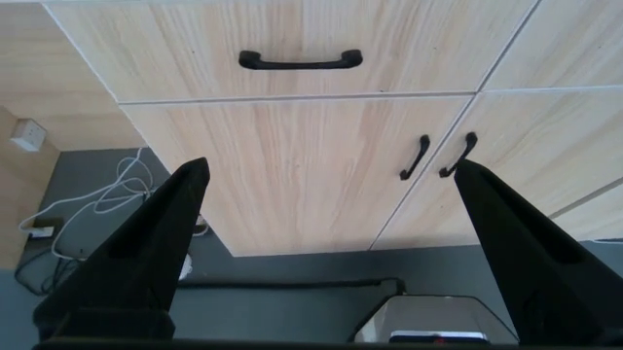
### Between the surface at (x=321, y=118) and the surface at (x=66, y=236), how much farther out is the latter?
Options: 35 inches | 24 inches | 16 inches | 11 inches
24 inches

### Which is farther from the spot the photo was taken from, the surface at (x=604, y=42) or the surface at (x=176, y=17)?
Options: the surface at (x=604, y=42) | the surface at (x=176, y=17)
the surface at (x=604, y=42)

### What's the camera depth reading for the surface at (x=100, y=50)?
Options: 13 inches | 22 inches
13 inches

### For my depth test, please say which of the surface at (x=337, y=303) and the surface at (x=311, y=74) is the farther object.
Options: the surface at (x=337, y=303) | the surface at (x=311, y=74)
the surface at (x=337, y=303)

